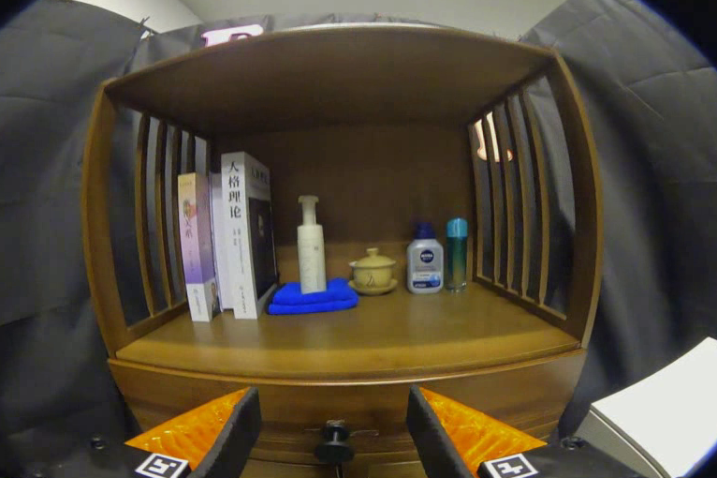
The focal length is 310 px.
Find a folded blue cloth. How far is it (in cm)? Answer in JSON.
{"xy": [313, 297], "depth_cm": 44.3}
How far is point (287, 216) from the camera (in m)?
0.58
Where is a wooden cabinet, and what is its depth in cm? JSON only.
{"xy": [343, 363], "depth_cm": 27.8}
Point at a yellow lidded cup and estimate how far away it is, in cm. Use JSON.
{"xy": [373, 272], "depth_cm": 49.8}
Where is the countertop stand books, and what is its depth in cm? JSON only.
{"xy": [231, 236], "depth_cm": 39.9}
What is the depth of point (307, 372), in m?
0.26
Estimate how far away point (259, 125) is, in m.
0.50
